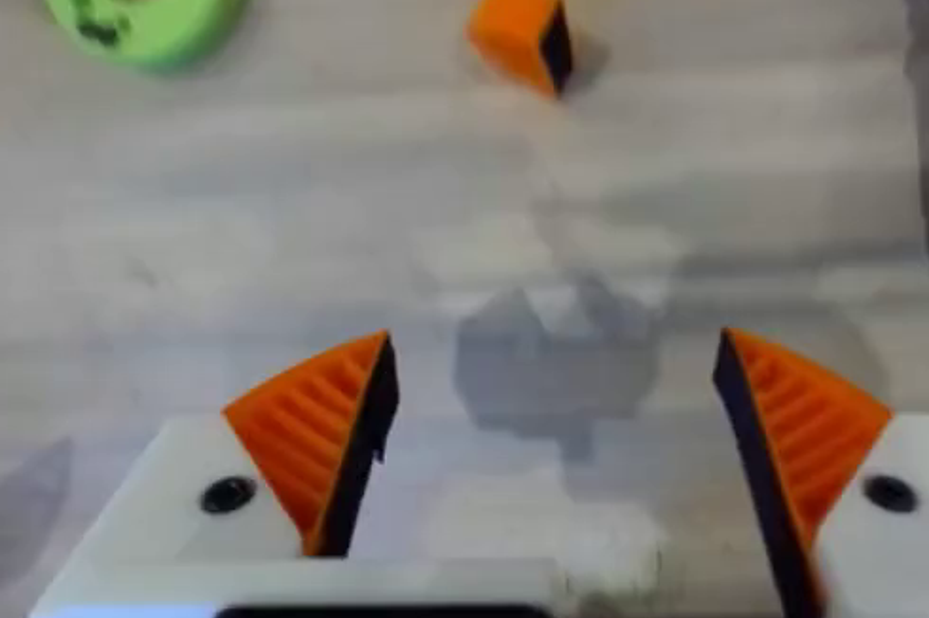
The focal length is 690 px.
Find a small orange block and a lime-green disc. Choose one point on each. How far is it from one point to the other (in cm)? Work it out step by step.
Small orange block: pixel (520, 36), depth ≈ 22.8 cm
Lime-green disc: pixel (152, 29), depth ≈ 30.6 cm
Offset across the image ≈ 16.8 cm
Depth offset = 30.6 − 22.8 = 7.8 cm
Total distance = √(offset across the image² + depth offset²) = √(16.8² + 7.8²) = 18.5 cm
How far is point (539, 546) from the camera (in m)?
0.331
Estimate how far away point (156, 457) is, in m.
0.128
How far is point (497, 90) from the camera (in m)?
0.313
